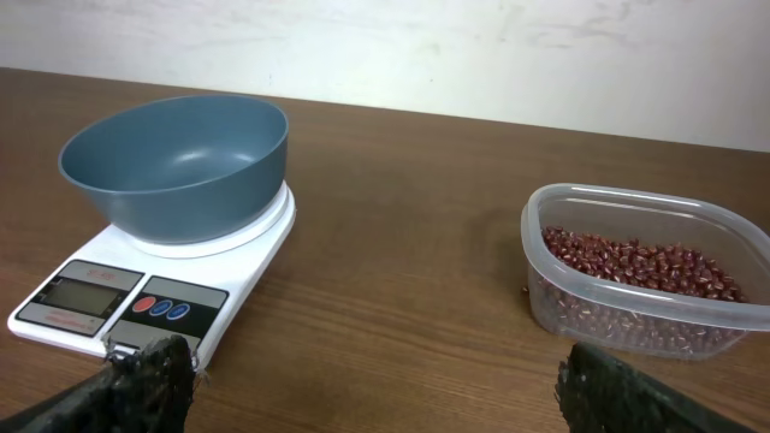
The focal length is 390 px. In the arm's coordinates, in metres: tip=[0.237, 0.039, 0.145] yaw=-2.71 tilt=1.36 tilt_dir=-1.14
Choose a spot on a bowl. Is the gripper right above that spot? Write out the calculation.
Bowl: at (181, 162)
Spot straight below the gripper: below the picture
Error right in the picture ≈ -0.198 m
Error up in the picture ≈ 0.282 m
Picture right, in the arm's axes = (cos(yaw), sin(yaw)) = (cos(-2.71), sin(-2.71)) = (-0.908, -0.418)
Picture up, in the arm's axes = (-sin(yaw), cos(yaw)) = (0.418, -0.908)
Move = error right · picture right + error up · picture up = -0.198 · (-0.908, -0.418) + 0.282 · (0.418, -0.908) = (0.298, -0.173) m
Target = tip + move = (0.237, 0.039) + (0.298, -0.173) = (0.535, -0.134) m
Length of the move = √(0.298² + (-0.173)²) = 0.345 m
Lined up (within 0.02 m)? 0.345 ≥ 0.02, so no
